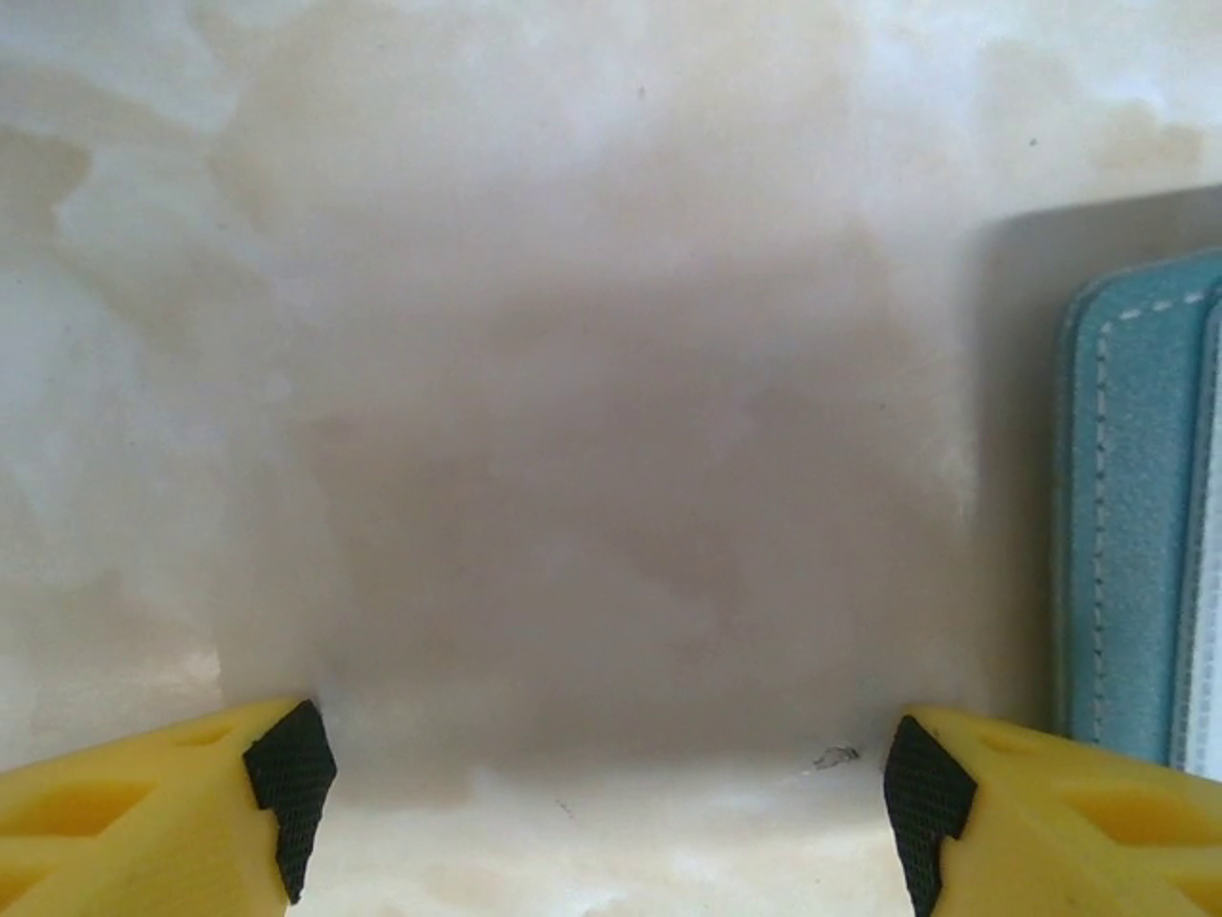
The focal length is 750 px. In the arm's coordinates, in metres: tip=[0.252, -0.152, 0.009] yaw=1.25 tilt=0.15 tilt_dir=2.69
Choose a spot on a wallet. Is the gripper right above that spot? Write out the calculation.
Wallet: at (1138, 419)
Going straight down, the gripper lands at: (604, 739)
Offset right in the image: about 0.051 m
Offset up in the image: about 0.044 m
Image right, in the arm's axes = (cos(yaw), sin(yaw)) = (cos(1.25), sin(1.25)) = (0.315, 0.949)
Image up, in the arm's axes = (-sin(yaw), cos(yaw)) = (-0.949, 0.315)
Move = offset right * image right + offset up * image up = 0.051 * (0.315, 0.949) + 0.044 * (-0.949, 0.315) = (-0.026, 0.062) m
Target = tip + move = (0.252, -0.152) + (-0.026, 0.062) = (0.226, -0.090) m
Length of the move = sqrt((-0.026)^2 + 0.062^2) = 0.067 m
Lined up (within 0.02 m)? 0.067 >= 0.02, so no
